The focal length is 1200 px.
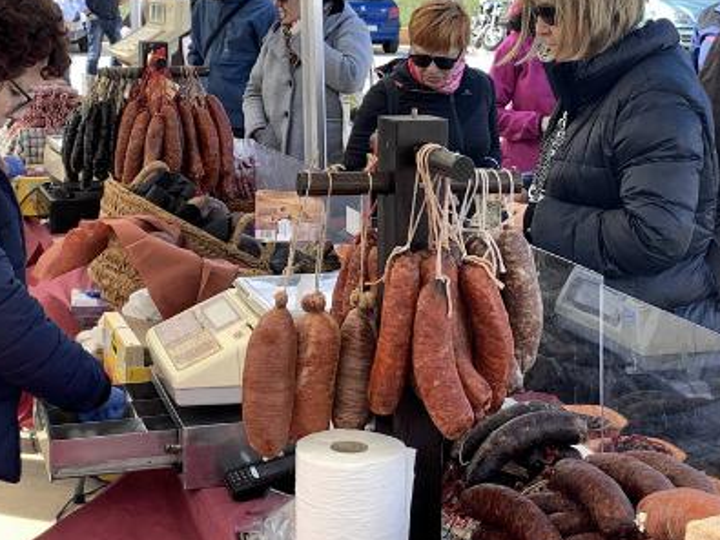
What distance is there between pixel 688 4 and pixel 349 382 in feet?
57.8

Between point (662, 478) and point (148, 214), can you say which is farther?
point (148, 214)

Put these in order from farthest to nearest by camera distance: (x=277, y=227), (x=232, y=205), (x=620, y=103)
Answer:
(x=232, y=205)
(x=277, y=227)
(x=620, y=103)

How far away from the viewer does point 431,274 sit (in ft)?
4.99

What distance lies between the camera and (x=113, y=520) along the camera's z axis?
2.32 meters

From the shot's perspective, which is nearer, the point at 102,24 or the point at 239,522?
the point at 239,522

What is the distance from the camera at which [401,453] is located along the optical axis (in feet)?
4.84

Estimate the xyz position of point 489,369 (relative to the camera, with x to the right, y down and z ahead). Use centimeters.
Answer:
(17, 13, 157)

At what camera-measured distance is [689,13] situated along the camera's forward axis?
686 inches

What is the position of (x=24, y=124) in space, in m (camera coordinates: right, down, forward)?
(-1.50, -0.65, 5.38)

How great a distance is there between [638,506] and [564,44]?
1.42m

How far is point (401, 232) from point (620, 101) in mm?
1216

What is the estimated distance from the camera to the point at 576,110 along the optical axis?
110 inches

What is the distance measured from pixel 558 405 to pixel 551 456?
284 millimetres

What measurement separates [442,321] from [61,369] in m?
0.96

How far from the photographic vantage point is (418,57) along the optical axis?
4407 millimetres

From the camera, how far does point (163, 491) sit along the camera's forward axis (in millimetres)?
2437

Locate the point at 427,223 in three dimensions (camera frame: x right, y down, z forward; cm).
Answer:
(9, -6, 156)

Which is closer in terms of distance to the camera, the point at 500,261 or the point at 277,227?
the point at 500,261

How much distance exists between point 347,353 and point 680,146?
4.07 ft

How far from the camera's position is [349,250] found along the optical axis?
1.74 metres

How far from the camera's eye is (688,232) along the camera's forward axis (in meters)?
2.59

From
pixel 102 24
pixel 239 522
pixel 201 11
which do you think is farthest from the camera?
pixel 102 24
